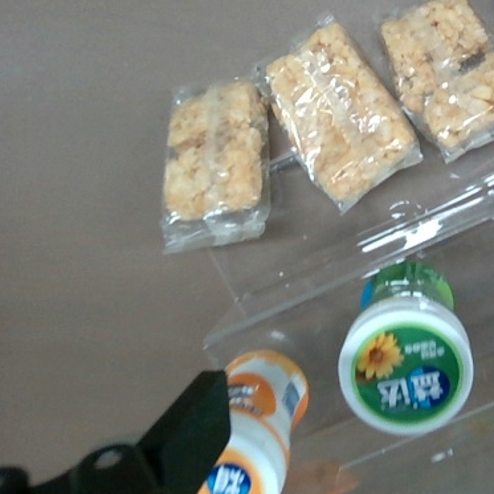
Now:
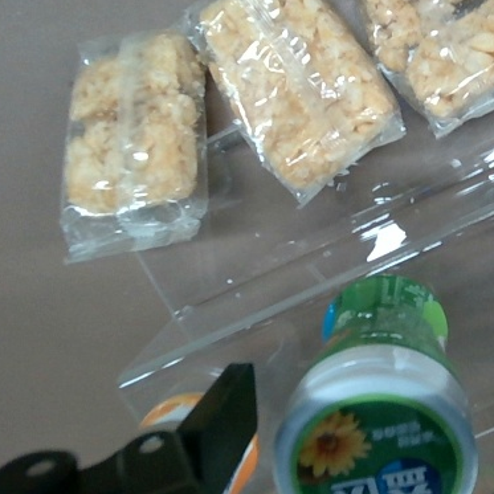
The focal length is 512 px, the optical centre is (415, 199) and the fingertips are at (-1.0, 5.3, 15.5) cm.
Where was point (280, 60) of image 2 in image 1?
[328, 103]
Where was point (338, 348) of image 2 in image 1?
[378, 299]
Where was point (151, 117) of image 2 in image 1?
[231, 144]
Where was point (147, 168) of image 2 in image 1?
[228, 183]
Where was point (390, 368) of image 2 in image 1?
[416, 308]
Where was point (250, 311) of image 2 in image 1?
[301, 292]
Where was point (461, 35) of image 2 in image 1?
[465, 86]
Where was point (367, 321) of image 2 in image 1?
[397, 285]
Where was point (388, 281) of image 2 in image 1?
[411, 265]
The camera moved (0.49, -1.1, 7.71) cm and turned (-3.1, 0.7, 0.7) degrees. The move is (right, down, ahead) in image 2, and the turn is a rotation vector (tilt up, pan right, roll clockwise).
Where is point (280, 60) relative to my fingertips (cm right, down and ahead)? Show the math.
Match in image 1: (328, 103)
Lens distortion: small
With the camera's turn undone = (328, 103) rotated by (3.1, -0.7, -0.7) degrees = (319, 75)
Shift in x = 319 − 280 = 39 px
Pixels from centre = 319 − 415 = -96 px
Depth = (focal length × move right − pixels from centre × move ahead) / shift = (512 × 0.49 − (-96) × 7.71) / 39 = (250.88 − (-740.16)) / 39 = 991.04 / 39 = 25.4 cm
Right of the camera = (x − centre x) × depth / focal length = (280 − 415) × 25.4 / 512 = -6.7 cm
Down from the camera = (y − centre y) × depth / focal length = (60 − 199) × 25.4 / 512 = -6.9 cm
Offset = (right, down, depth) − fingertips = (-6.7, -6.9, 25.4) − (-1.0, 5.3, 15.5) = (-5.7, -12.2, 9.9) cm
Between the fingers? no
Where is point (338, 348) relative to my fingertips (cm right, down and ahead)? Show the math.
Match in image 1: (378, 299)
Lens distortion: small
With the camera's turn undone = (378, 299) rotated by (3.1, -0.7, -0.7) degrees = (373, 271)
Shift in y = 271 − 348 = -77 px
Pixels from centre = 271 − 199 = 72 px
Depth = (focal length × move down − pixels from centre × move ahead) / shift = (512 × (-1.1) − 72 × 7.71) / (-77) = (-563.2 − 555.12) / (-77) = -1118.32 / (-77) = 14.5 cm
Right of the camera = (x − centre x) × depth / focal length = (338 − 415) × 14.5 / 512 = -2.2 cm
Down from the camera = (y − centre y) × depth / focal length = (348 − 199) × 14.5 / 512 = 4.2 cm
Offset = (right, down, depth) − fingertips = (-2.2, 4.2, 14.5) − (-1.0, 5.3, 15.5) = (-1.2, -1.1, -1.0) cm
Between the fingers? maybe
